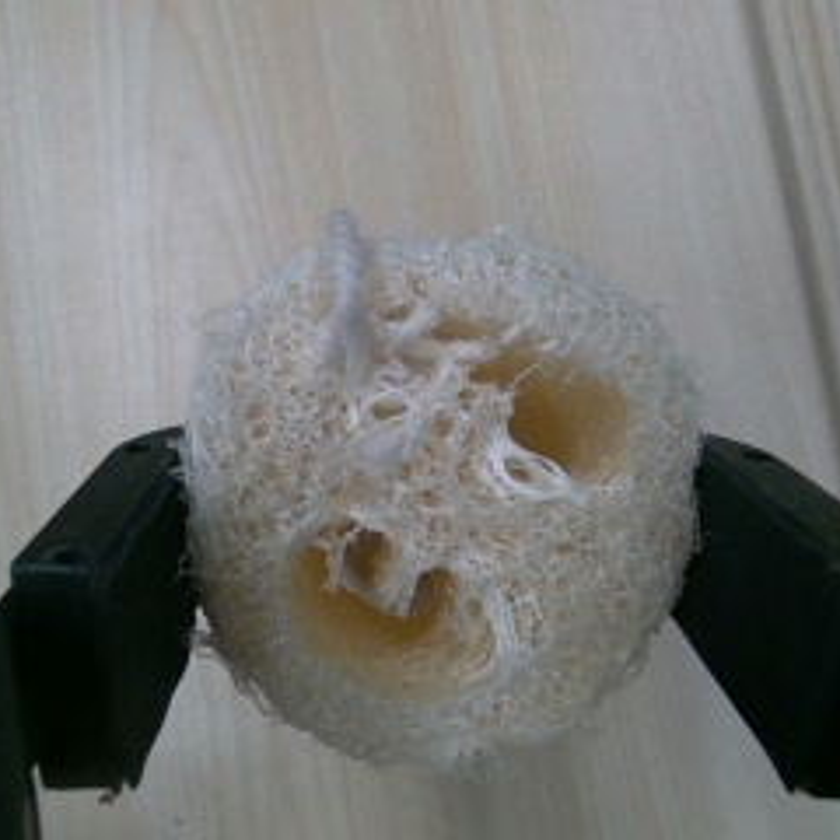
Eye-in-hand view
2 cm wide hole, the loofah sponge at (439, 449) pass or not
no
